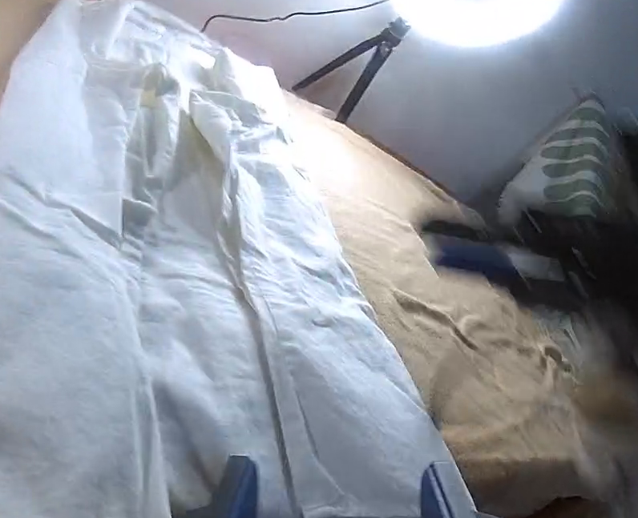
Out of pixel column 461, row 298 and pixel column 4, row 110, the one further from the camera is pixel column 461, row 298.
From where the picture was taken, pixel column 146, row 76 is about 31.4 centimetres away.
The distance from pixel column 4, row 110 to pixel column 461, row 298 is 43.8 centimetres.
